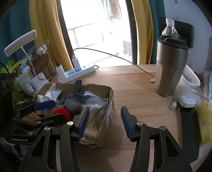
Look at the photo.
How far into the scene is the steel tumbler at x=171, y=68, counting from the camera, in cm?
13.9 cm.
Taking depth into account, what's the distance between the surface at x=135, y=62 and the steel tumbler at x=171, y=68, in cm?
110.6 cm.
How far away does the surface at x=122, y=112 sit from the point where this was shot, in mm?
105 mm.
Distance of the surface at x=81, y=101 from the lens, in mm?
191 mm.
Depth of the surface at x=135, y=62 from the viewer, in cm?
114.8 cm.
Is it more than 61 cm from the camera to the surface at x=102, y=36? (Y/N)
Y.
